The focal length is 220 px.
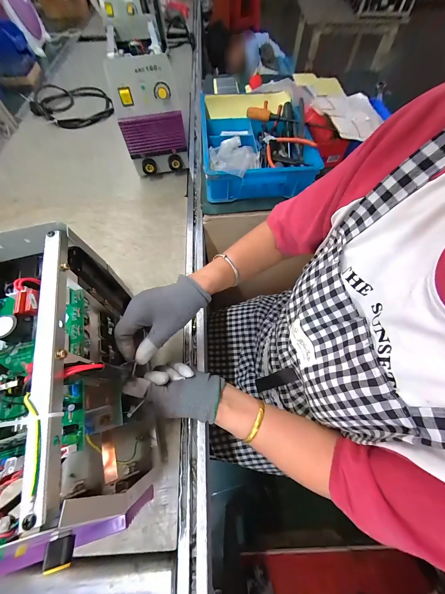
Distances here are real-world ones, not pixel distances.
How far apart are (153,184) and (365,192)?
573 millimetres

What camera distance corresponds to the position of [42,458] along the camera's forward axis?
16.1 centimetres

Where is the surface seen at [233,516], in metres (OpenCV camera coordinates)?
(0.041, 0.810, 0.827)

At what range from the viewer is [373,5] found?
4.267 ft

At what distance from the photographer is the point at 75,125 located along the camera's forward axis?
78.4 centimetres

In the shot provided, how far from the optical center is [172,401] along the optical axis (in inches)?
11.84

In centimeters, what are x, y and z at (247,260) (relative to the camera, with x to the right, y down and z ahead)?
(4.4, -6.4, 39.5)

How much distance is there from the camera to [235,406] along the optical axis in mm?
324

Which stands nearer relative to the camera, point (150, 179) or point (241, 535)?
point (150, 179)

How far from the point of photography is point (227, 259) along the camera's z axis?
0.371m

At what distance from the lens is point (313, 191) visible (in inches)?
12.76

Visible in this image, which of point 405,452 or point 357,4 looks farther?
point 357,4

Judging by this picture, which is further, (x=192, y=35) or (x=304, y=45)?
(x=304, y=45)

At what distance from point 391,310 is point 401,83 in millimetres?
1068

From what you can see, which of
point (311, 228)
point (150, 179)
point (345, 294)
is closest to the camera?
point (345, 294)

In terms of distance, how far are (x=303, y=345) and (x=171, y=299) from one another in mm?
197

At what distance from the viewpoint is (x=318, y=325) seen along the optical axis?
11.53 inches

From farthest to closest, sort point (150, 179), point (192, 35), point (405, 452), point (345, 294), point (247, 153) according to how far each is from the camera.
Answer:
point (192, 35)
point (150, 179)
point (247, 153)
point (345, 294)
point (405, 452)

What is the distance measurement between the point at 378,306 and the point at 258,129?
64.8 cm

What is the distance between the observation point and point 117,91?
475 mm

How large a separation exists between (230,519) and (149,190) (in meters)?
1.153

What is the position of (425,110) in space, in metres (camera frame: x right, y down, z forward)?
(0.183, -0.169, 0.202)

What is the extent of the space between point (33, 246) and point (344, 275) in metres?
0.369
